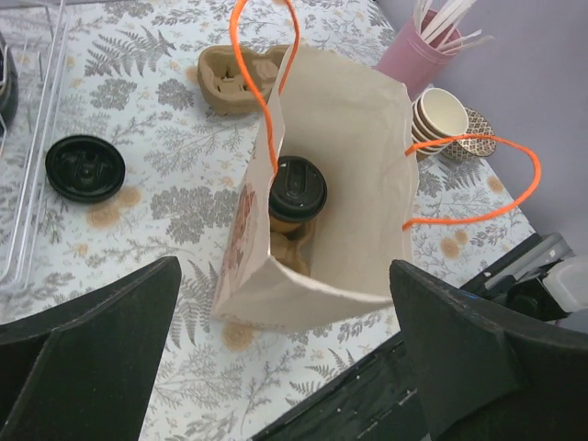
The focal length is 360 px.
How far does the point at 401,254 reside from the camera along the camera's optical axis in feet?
0.923

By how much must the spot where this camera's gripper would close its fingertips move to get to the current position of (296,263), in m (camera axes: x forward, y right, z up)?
(0.345, 0.014, -0.036)

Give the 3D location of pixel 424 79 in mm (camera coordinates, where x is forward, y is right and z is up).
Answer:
(642, 248, 259)

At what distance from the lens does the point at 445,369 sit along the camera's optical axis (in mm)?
97

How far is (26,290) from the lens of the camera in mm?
413

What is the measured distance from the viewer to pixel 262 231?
26.4cm

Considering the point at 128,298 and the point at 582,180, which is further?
the point at 582,180

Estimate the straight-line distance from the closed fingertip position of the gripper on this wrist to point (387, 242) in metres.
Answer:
0.186

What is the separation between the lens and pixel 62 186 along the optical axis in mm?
436

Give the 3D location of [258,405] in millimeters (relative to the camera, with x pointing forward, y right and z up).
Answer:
(447, -35, -227)

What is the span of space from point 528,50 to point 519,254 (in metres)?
0.386

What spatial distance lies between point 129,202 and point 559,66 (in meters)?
0.765

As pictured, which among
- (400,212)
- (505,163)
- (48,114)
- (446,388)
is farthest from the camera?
(505,163)

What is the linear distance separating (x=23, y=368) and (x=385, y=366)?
528mm

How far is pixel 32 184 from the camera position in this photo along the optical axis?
1.501 ft

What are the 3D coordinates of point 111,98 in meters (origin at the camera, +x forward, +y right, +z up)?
(0.538, -0.264, 0.188)

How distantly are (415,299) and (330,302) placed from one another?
0.538ft

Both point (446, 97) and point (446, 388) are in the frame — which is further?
point (446, 97)

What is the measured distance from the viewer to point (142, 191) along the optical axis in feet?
1.643

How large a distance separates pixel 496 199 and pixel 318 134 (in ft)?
1.648

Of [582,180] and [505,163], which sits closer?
[582,180]

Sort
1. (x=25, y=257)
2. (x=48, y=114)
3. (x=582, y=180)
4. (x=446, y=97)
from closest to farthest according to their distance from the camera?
(x=25, y=257) < (x=48, y=114) < (x=446, y=97) < (x=582, y=180)

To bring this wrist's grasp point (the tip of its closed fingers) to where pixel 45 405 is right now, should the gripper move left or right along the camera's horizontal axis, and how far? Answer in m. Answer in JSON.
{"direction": "left", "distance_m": 0.045}

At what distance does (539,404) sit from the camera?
61 mm

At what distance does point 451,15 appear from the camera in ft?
2.010

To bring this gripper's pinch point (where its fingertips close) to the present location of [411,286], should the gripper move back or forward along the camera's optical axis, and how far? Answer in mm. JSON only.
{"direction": "back", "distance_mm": 25}

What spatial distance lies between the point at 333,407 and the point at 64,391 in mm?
466
